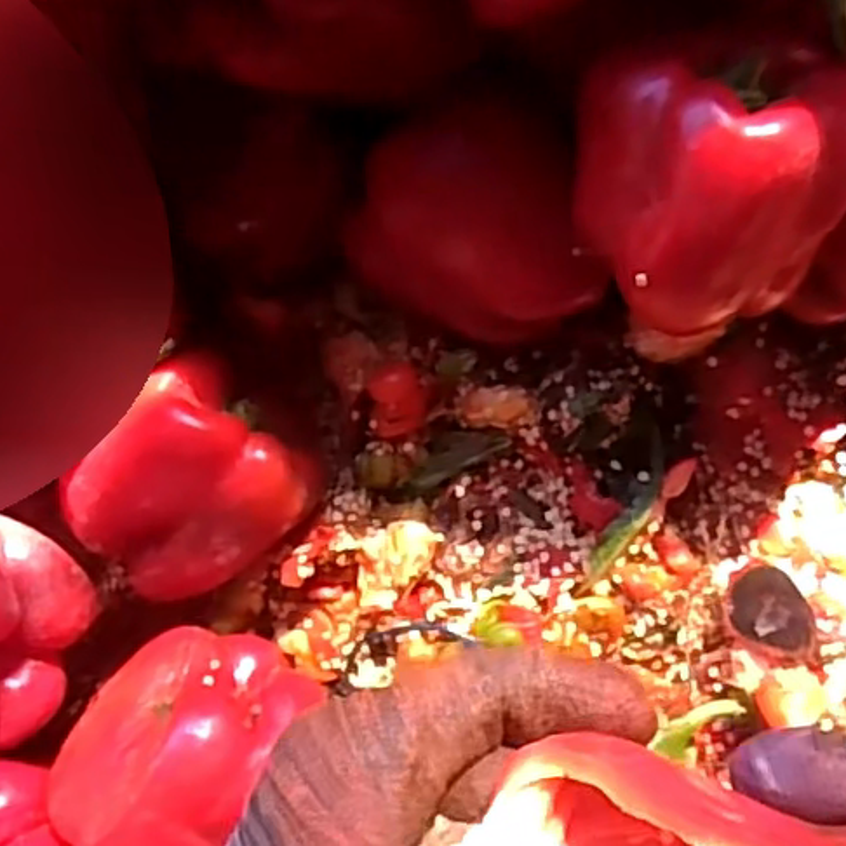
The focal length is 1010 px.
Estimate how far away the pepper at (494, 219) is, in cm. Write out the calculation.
Opposite edges: (353, 266), (605, 268)
True span: about 9.9 cm
Span in pixels = sqrt((605 - 353)^2 + (268 - 266)^2) = 252 px
Distance from the camera = focal length * true span / span in pixels = 1010 * 9.9 / 252 = 39.7 cm
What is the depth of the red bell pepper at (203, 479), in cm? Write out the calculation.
Opposite edges: (276, 437), (131, 591)
True span: about 8.6 cm
Span in pixels = sqrt((276 - 131)^2 + (591 - 437)^2) = 212 px
Distance from the camera = focal length * true span / span in pixels = 1010 * 8.6 / 212 = 41.0 cm
